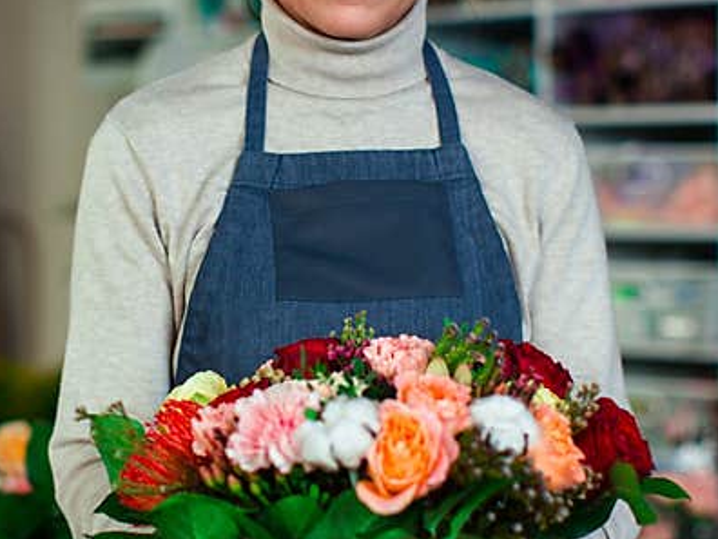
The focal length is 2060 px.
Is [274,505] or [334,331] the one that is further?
[334,331]

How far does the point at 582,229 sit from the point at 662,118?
352 centimetres

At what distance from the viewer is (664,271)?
17.6ft

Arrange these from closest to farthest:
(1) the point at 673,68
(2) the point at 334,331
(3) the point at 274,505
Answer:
(3) the point at 274,505
(2) the point at 334,331
(1) the point at 673,68

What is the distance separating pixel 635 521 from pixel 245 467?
46cm

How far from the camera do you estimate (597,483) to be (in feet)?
5.06

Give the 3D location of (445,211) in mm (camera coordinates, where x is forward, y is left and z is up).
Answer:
(1845, -76, 52)

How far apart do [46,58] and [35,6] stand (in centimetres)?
20

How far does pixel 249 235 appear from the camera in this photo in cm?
182

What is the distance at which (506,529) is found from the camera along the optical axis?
1470 millimetres

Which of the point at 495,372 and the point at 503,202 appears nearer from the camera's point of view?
the point at 495,372

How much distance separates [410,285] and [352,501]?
1.35 feet

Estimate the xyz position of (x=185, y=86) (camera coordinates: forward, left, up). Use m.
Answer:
(1.87, 0.16, 0.17)

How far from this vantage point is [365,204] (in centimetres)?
184

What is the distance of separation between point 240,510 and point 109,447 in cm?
19

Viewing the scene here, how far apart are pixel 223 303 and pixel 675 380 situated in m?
3.92

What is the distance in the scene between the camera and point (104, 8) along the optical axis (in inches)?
293

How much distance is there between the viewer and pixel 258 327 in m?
1.80

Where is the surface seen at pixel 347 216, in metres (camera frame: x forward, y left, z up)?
(1.84, 0.01, 0.05)

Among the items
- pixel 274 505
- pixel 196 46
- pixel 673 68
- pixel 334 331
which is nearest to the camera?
pixel 274 505

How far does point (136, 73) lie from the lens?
23.6 feet

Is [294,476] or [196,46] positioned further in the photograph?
[196,46]

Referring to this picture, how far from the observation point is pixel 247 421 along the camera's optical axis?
4.79 feet
